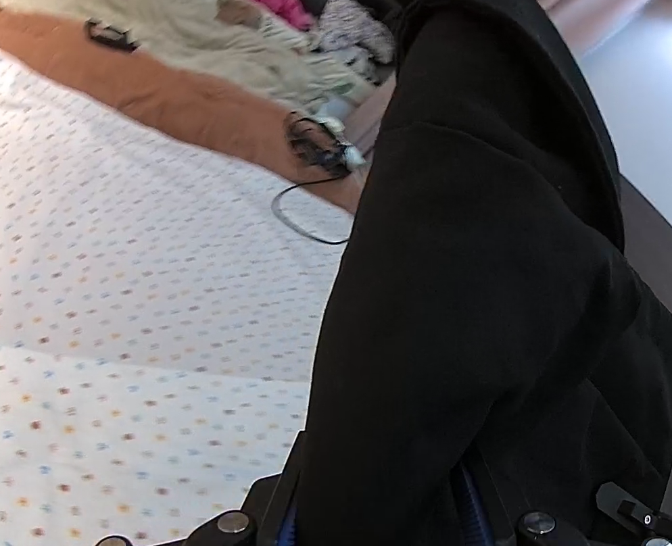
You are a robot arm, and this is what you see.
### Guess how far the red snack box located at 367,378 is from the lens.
There isn't a red snack box in this view.

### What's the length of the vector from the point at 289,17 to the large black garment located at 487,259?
161.1 cm.

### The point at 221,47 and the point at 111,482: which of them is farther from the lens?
The point at 221,47.

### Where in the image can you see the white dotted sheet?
46,285

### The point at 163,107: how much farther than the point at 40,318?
31.1 cm.

